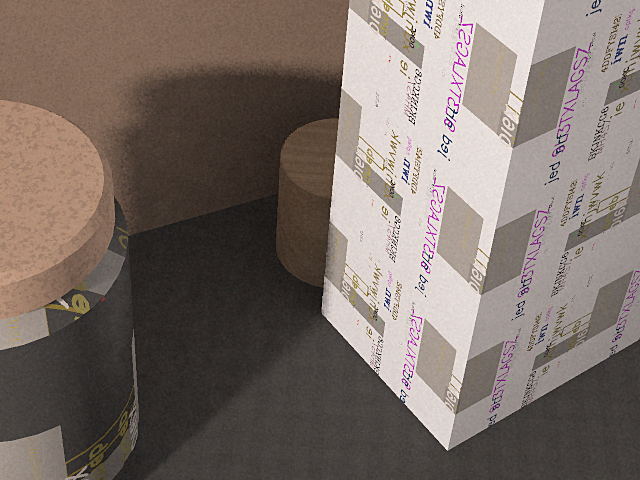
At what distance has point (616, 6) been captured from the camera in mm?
301

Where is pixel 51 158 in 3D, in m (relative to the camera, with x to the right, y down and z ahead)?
(-0.065, -0.020, 0.323)

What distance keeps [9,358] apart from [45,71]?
4.48 inches

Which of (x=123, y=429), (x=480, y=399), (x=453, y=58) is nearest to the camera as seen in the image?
(x=453, y=58)

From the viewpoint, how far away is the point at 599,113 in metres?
0.327

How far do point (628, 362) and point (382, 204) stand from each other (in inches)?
4.31

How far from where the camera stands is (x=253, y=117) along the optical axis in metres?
0.442

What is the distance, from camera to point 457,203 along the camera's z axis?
0.341 m

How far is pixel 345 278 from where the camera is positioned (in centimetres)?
41.0

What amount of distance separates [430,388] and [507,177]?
94 millimetres

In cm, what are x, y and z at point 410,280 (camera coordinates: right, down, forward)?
(2.6, 1.1, 37.7)

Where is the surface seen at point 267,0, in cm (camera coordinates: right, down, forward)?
(-1.6, -7.4, 41.1)

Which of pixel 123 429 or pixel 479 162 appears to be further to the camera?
pixel 123 429

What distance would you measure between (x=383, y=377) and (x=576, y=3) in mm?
160

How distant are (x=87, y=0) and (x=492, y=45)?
0.134 meters

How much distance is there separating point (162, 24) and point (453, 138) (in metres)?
0.112

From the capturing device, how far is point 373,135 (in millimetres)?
363

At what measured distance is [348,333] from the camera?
42.3 cm

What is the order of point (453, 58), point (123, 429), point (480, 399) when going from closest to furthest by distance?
point (453, 58), point (123, 429), point (480, 399)

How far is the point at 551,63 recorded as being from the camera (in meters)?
0.300

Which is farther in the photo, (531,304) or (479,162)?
(531,304)

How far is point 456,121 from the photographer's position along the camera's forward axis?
0.327 metres
